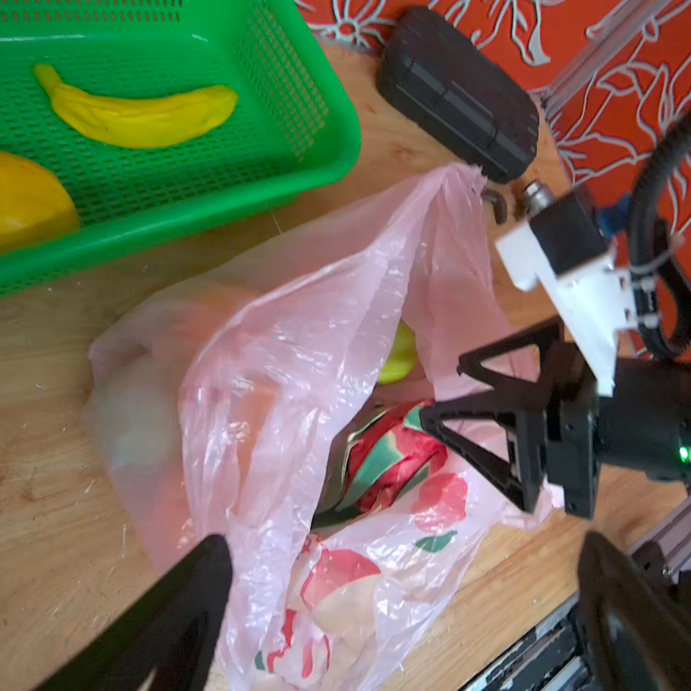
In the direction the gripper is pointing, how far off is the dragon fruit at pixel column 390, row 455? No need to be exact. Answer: 7 in
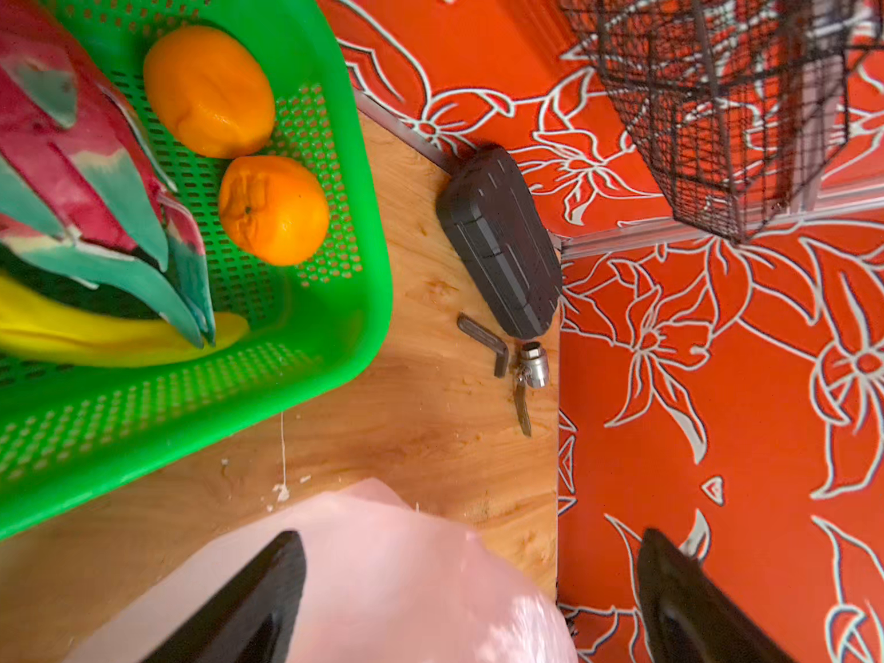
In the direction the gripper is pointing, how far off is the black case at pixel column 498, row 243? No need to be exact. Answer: 17 in
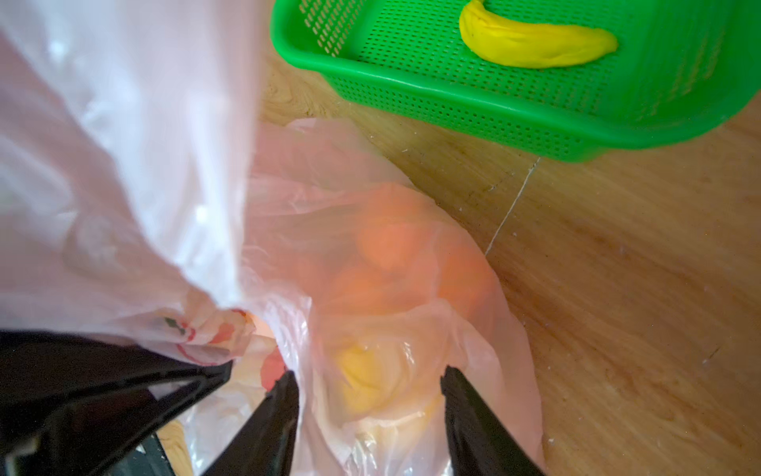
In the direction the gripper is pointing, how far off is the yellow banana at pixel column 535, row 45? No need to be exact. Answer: 10 in
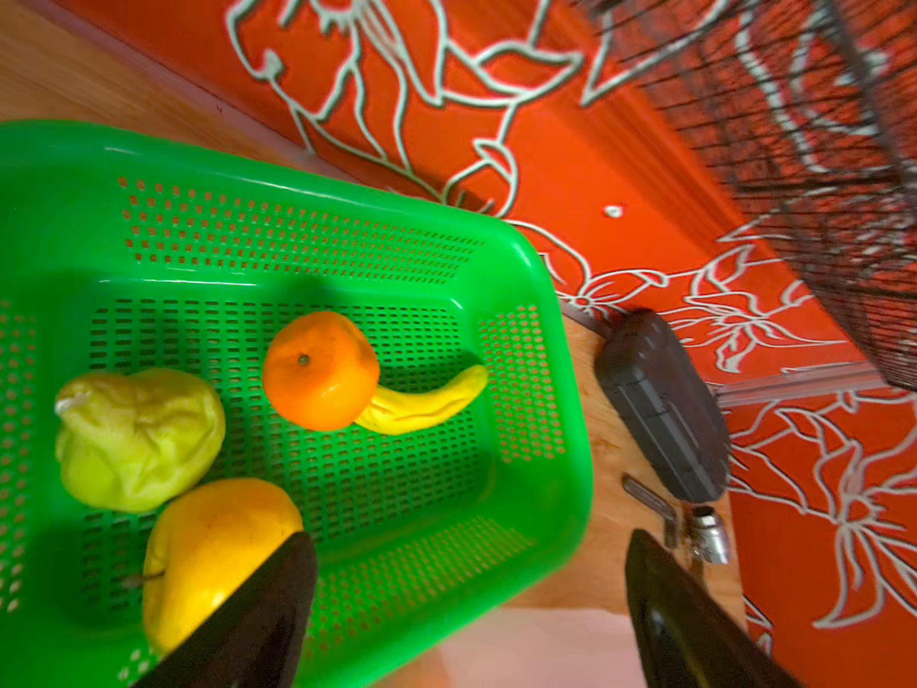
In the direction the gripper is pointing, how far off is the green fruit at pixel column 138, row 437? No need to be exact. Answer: 3 in
